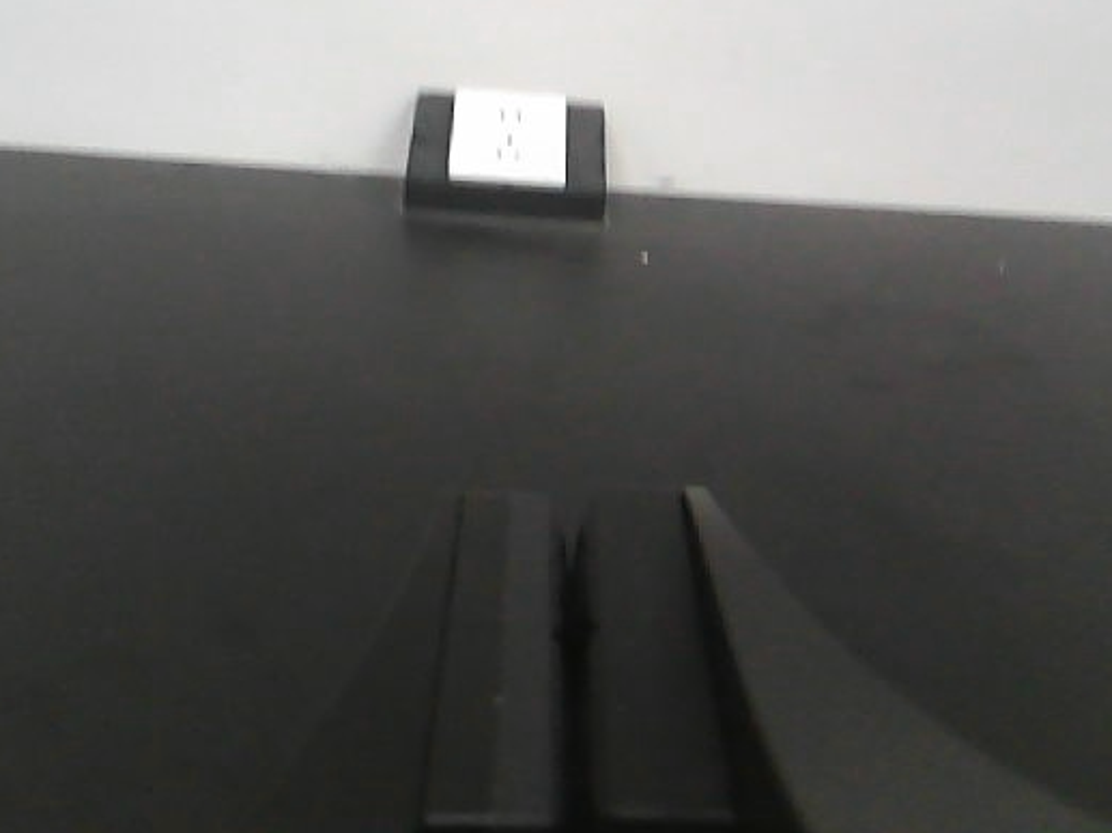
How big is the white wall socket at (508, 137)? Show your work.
Real size ≈ 8.4 cm
Endpoints: (452, 133), (563, 142)
Size in the image = √((563 − 452)² + (142 − 133)²) = 111 px
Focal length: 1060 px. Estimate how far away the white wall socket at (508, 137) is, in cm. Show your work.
Depth = focal length × real size / size in the image = 1060 × 8.4 / 111 = 80.2 cm
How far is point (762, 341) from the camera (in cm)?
62.0
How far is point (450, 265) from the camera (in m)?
0.69
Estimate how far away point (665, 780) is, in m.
0.08
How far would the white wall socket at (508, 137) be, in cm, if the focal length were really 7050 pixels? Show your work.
Depth = focal length × real size / size in the image = 7050 × 8.4 / 111 = 533.5 cm
